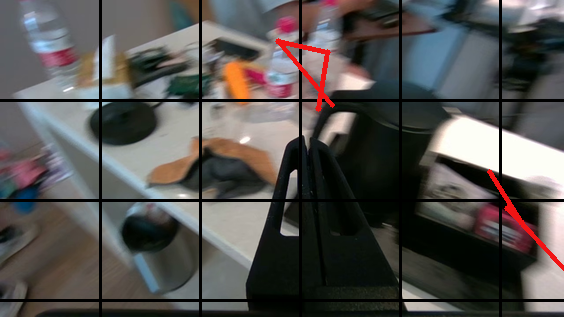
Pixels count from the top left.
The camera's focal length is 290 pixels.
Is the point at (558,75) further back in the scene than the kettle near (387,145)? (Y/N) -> Y
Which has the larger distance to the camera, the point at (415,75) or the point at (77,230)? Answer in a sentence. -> The more distant is the point at (415,75).
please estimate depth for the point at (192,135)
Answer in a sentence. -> That's 59.3 cm.
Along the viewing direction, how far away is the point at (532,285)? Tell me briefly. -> Somewhere near 40.5 cm.
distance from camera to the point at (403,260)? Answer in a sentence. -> The camera is 41.6 cm from the point at (403,260).
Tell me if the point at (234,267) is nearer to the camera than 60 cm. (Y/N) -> N
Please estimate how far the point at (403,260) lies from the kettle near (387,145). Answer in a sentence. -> I'd say 17.3 cm.
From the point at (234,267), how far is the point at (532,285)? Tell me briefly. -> Straight line: 111.0 cm.
